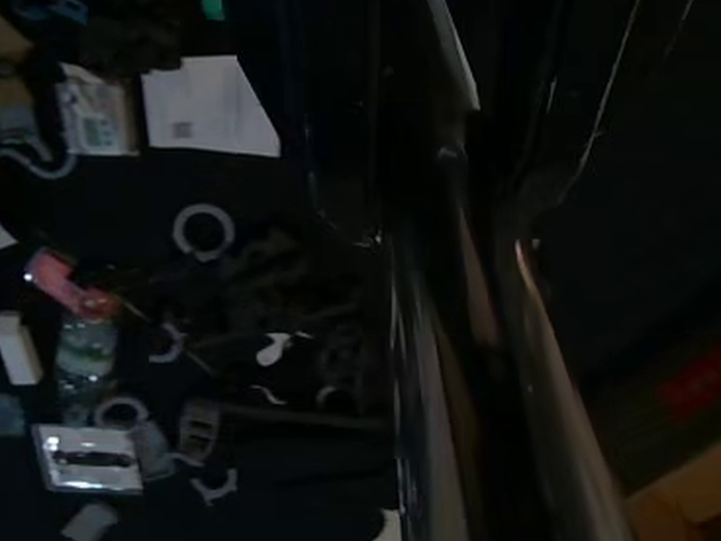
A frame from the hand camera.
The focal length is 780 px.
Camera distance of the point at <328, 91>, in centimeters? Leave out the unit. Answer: 8.0
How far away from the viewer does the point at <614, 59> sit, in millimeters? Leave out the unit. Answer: 76
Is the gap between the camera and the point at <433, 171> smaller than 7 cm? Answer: No.
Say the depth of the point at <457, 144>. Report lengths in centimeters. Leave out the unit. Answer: 8.8
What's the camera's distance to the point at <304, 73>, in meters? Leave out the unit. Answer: 0.077
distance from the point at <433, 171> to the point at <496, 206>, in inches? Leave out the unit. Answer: 0.3
